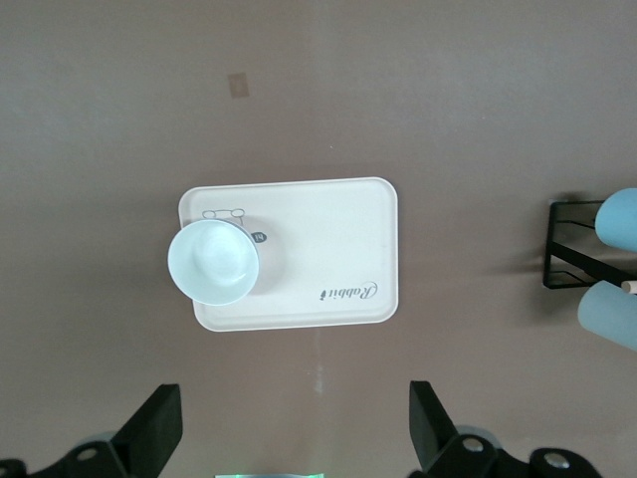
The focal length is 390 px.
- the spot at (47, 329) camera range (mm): 591
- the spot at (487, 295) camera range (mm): 587
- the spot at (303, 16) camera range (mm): 482
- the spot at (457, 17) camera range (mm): 485
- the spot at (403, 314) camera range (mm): 592
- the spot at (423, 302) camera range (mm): 587
